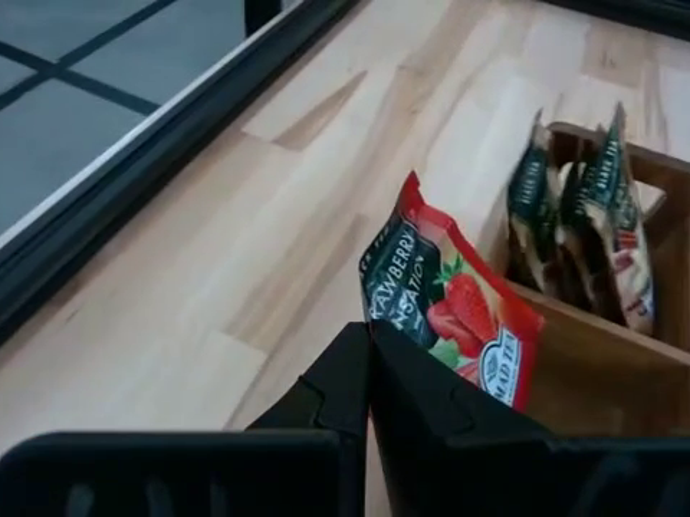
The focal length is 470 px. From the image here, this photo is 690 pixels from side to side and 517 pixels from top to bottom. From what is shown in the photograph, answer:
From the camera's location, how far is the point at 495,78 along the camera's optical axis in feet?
1.123

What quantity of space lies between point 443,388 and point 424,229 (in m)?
0.068

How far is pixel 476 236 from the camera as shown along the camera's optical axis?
0.805 feet

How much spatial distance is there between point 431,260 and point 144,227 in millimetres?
155

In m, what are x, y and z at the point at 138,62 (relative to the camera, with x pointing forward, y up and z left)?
(1.783, 0.764, 0.804)

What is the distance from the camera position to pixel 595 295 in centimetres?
16.2

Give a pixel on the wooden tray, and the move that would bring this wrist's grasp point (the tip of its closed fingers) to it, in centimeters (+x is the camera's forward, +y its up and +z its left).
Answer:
[679,287], offset (6.9, 0.9, -12.0)

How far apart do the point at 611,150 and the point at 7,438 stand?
0.235 m

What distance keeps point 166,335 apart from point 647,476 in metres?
0.184

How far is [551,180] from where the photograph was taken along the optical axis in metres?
0.171

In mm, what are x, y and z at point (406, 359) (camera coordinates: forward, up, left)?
(83, -18, -11)

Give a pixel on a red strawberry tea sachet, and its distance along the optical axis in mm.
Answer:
[453, 308], 129 mm

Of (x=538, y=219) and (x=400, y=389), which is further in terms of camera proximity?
(x=538, y=219)

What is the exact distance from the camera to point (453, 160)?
28.1cm

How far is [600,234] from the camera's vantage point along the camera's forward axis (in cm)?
15.1

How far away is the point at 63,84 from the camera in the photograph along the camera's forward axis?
165.2 centimetres

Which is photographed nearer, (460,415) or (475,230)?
(460,415)

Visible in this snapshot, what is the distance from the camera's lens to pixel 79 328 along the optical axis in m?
0.189

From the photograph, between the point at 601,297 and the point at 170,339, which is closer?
the point at 601,297
